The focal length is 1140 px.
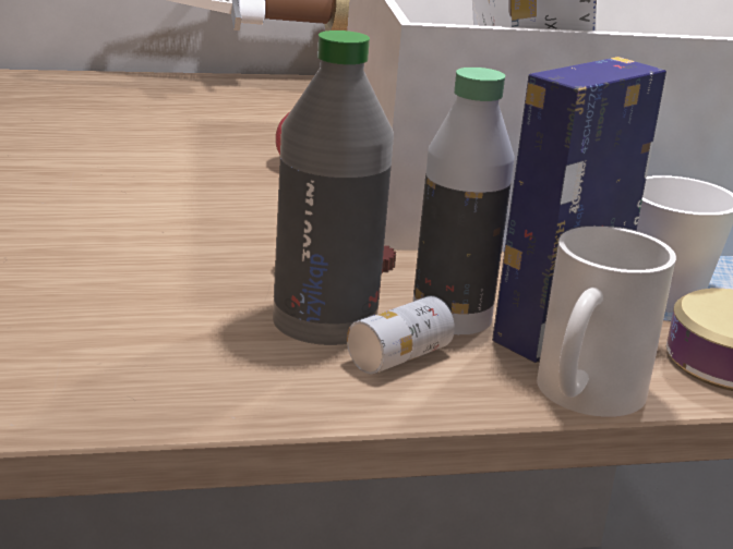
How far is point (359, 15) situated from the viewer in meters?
1.005

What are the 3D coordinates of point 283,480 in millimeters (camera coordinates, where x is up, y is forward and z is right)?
(-113, 623, -46)

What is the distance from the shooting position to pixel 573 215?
0.681 m

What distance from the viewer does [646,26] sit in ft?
3.662

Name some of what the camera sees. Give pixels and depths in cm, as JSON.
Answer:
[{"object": "box", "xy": [572, 179], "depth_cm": 66.7}, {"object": "bottle", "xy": [466, 203], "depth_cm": 70.3}, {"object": "mug", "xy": [608, 317], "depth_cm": 63.5}]

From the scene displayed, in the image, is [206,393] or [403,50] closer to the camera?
[206,393]

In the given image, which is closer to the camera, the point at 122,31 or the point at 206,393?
the point at 206,393

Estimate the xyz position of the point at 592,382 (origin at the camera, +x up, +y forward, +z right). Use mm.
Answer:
(-62, 653, 129)

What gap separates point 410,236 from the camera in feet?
2.812

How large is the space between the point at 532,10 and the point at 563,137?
18.3cm

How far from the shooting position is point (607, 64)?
696mm

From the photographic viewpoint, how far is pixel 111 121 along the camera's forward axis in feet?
3.590

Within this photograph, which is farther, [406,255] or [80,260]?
[406,255]

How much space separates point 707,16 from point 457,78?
52.6 centimetres

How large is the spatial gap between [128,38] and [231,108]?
0.182m

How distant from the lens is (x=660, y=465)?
1.932 meters

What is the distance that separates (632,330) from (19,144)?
2.004 ft

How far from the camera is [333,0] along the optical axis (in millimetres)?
1189
